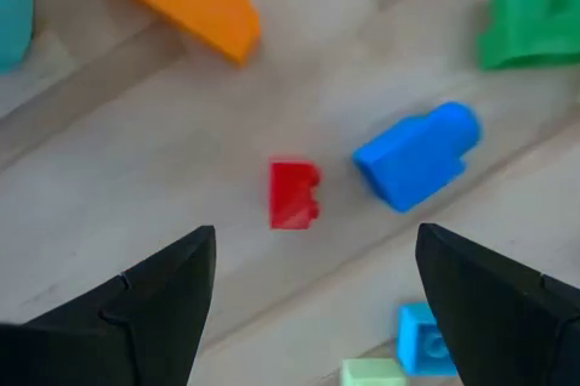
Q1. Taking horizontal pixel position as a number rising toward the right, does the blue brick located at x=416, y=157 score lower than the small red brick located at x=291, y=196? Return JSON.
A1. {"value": "no"}

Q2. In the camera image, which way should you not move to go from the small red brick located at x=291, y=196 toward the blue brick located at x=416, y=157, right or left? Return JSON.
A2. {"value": "left"}

